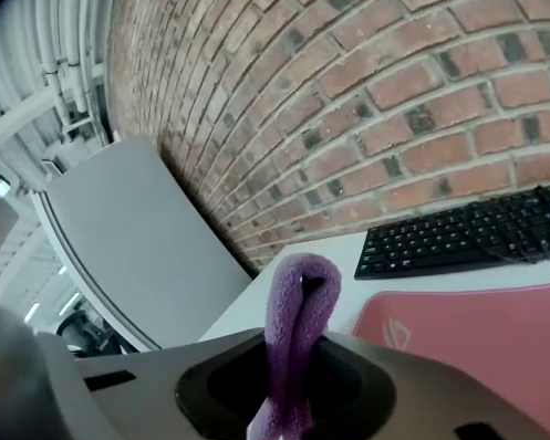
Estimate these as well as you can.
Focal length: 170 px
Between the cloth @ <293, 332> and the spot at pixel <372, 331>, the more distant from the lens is the spot at pixel <372, 331>.
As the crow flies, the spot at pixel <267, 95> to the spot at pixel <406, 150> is 11.5 inches.
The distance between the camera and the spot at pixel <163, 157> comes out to 32.1 inches.
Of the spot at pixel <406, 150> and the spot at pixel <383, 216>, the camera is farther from the spot at pixel <383, 216>.
